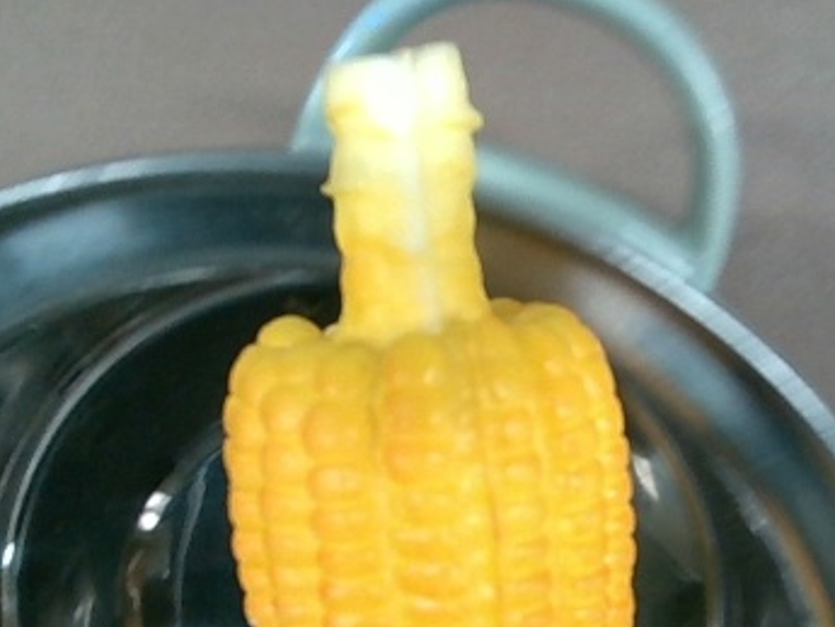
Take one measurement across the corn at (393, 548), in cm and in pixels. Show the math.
Physical size: about 5.0 cm
Edge pixels: (238, 563), (635, 527)
Size in the image = sqrt((635 - 238)^2 + (563 - 527)^2) = 399 px
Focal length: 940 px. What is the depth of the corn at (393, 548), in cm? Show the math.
Depth = focal length * physical size / size in the image = 940 * 5.0 / 399 = 11.8 cm
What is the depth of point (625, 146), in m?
0.27
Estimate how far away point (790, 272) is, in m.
0.28
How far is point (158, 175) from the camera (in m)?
0.14
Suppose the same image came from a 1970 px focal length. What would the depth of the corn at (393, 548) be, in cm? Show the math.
Depth = focal length * physical size / size in the image = 1970 * 5.0 / 399 = 24.7 cm
